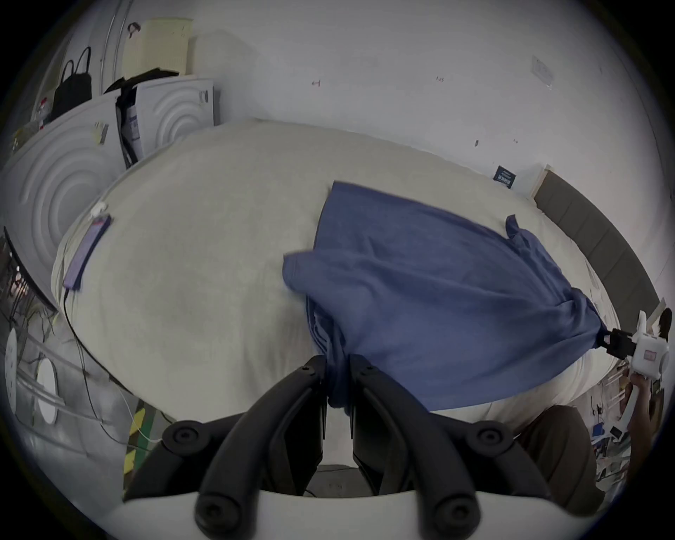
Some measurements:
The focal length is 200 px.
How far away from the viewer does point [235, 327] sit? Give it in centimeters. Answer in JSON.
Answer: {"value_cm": 15.7}
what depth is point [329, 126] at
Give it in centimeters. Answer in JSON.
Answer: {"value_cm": 94.8}
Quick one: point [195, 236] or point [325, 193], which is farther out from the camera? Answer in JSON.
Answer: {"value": "point [325, 193]"}
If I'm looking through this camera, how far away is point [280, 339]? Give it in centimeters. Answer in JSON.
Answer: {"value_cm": 15.9}
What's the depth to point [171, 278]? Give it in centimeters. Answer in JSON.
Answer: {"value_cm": 17.3}
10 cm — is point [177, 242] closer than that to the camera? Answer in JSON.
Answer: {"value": false}
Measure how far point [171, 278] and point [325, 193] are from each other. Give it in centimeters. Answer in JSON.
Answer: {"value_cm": 26.3}
